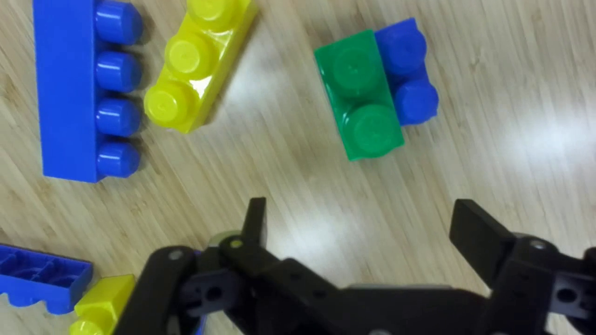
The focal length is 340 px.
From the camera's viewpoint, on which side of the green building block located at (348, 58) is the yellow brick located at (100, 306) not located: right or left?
right
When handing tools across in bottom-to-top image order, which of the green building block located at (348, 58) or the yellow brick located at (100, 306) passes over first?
the yellow brick
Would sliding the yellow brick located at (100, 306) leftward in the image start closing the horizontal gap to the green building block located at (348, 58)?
no
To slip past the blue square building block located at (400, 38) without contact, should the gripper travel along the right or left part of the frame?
left
